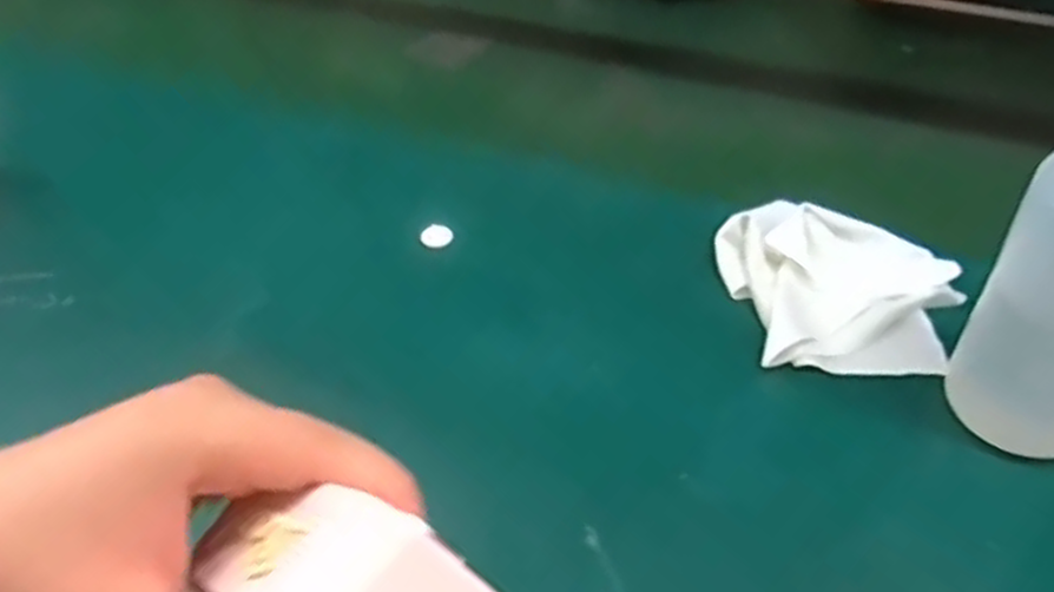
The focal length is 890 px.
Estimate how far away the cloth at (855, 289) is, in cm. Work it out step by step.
Opposite edges: (719, 275), (965, 297)
Physical span ≈ 14.6 cm
Apparent span = √((965 − 719)² + (297 − 275)²) = 247 px
Distance = focal length × physical span / apparent span = 890 × 14.6 / 247 = 52.6 cm
